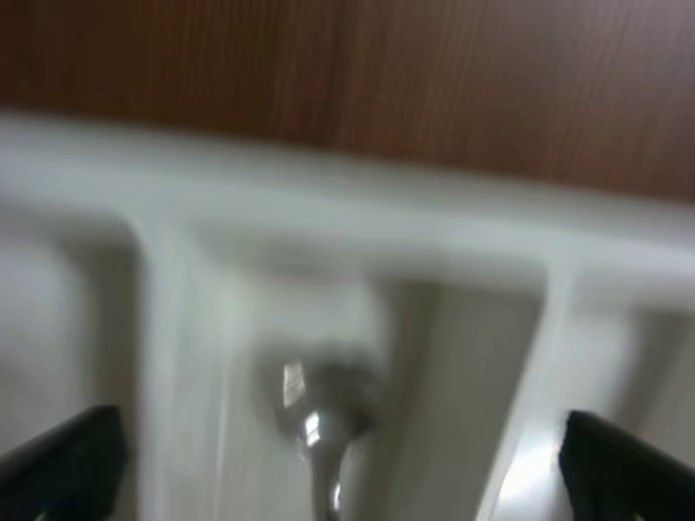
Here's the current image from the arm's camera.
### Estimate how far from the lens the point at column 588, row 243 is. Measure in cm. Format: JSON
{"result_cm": 17.4}

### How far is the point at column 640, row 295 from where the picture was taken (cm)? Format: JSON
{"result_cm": 18.3}

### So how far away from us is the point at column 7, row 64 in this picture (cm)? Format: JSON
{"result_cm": 13.3}

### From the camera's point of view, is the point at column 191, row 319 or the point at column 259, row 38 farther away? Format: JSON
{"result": "point at column 191, row 319"}

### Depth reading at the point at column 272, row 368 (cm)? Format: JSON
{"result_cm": 17.7}

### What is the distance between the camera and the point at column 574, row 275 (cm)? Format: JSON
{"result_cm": 17.6}

